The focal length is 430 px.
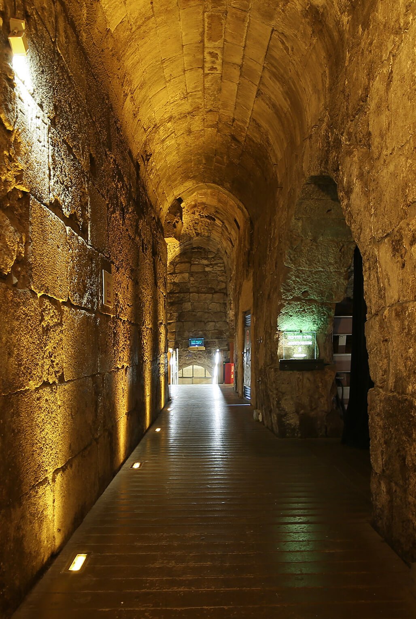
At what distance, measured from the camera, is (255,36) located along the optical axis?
12.5 feet

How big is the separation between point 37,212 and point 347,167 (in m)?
1.92

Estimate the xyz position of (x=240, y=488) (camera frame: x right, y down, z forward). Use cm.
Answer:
(25, 141, 338)

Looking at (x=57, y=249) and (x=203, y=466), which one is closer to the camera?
(x=57, y=249)

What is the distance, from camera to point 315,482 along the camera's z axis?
11.5ft

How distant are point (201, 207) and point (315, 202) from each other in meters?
6.28

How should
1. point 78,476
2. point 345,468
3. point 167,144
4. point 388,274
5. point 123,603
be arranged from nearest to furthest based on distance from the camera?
point 123,603, point 388,274, point 78,476, point 345,468, point 167,144

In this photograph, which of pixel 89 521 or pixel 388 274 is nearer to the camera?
pixel 388 274

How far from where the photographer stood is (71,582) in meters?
2.05

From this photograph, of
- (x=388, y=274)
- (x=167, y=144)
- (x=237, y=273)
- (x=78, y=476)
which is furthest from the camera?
(x=237, y=273)

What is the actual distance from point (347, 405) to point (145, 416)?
2644mm

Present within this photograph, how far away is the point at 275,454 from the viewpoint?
173 inches

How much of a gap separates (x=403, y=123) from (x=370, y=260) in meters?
0.75

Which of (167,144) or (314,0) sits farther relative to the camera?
(167,144)

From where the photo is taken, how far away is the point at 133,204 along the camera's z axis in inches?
195

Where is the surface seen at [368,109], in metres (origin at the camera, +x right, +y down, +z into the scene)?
(0.92, -1.14, 2.45)

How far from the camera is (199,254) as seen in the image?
49.3 ft

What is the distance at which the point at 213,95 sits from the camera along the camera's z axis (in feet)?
16.8

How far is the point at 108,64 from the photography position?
3.46 meters

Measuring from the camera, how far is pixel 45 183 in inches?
86.9

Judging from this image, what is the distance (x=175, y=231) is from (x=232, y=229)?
2.17 meters

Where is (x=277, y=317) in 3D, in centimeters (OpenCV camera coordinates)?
(86, 10, 533)

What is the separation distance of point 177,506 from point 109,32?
354 centimetres
